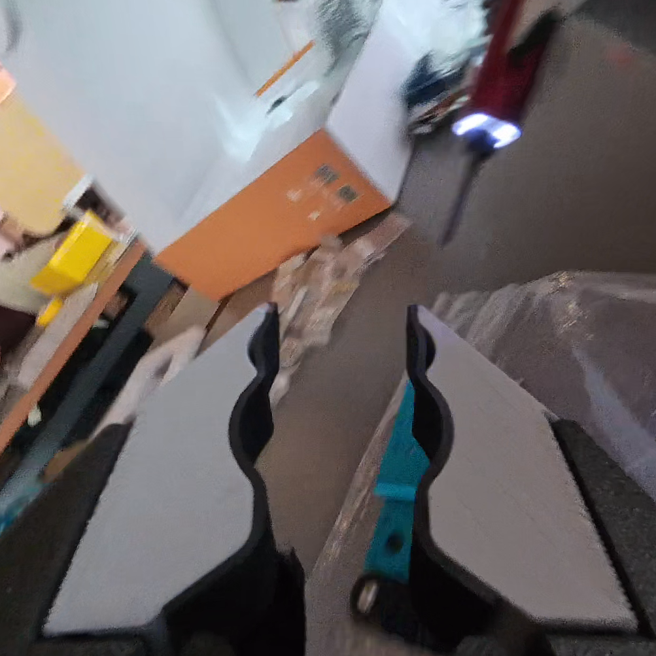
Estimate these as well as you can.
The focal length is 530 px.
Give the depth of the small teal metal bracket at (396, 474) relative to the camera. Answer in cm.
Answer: 18.9
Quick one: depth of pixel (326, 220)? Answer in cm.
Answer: 48.4
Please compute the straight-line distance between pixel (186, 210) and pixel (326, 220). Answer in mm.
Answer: 198
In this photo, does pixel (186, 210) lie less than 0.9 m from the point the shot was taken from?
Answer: yep
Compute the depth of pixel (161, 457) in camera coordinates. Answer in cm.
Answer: 8.5
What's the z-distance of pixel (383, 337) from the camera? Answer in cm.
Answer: 34.8
